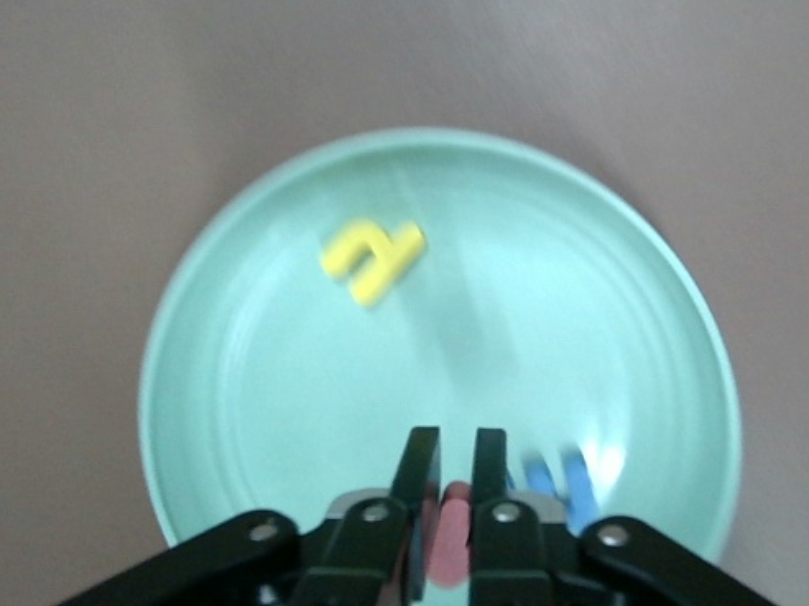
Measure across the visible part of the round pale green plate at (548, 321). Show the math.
True size ~ 18.7 cm
Opposite edges: (152, 331), (724, 349)
Size in the image = sqrt((724 - 152)**2 + (349 - 331)**2) = 572 px
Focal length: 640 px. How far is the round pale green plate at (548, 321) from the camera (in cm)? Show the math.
Distance from the camera = focal length * true size / size in the image = 640 * 18.7 / 572 = 20.9 cm
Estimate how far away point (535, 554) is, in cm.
10.5
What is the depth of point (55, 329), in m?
0.25
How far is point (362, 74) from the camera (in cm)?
22.9
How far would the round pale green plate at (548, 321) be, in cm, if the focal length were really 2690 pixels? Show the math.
Distance from the camera = focal length * true size / size in the image = 2690 * 18.7 / 572 = 87.9 cm
